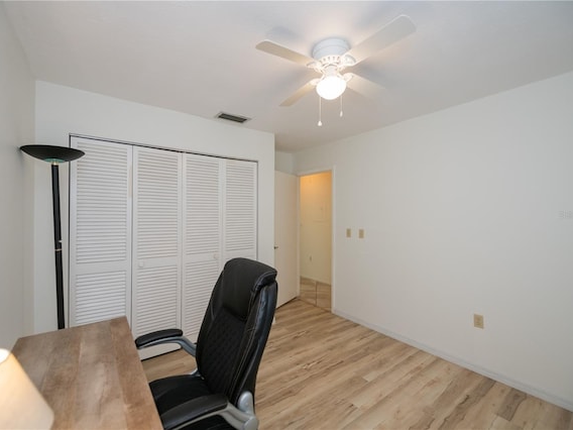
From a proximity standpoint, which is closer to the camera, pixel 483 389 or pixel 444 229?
pixel 483 389

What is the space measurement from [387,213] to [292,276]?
69.8 inches

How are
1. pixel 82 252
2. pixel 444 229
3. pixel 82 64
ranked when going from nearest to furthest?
pixel 82 64, pixel 82 252, pixel 444 229

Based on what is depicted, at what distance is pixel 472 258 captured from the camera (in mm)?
2479

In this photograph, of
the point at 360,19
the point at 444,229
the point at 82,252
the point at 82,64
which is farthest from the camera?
the point at 444,229

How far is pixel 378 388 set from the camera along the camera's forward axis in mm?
2152

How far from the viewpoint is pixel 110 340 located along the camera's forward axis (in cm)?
123

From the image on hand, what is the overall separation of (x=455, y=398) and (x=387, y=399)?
0.52 metres

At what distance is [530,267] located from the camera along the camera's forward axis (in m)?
2.18

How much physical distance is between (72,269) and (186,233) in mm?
951

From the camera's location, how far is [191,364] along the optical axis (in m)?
2.36

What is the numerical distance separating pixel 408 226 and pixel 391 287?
27.9 inches

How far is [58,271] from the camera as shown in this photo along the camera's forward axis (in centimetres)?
171

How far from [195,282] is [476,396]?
2547 millimetres

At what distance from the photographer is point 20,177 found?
1.58 metres

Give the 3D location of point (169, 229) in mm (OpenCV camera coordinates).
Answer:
(-1142, 140, 2546)

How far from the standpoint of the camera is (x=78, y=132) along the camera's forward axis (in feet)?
6.80

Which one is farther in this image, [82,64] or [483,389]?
[483,389]

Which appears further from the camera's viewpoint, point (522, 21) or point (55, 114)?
point (55, 114)

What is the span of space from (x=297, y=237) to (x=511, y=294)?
2.62 m

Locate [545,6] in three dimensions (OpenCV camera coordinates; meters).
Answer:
(1.25, -1.01, 1.37)

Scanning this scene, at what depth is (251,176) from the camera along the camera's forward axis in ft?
10.3

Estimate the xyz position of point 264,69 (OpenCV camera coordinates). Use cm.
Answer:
(-16, -101, 184)
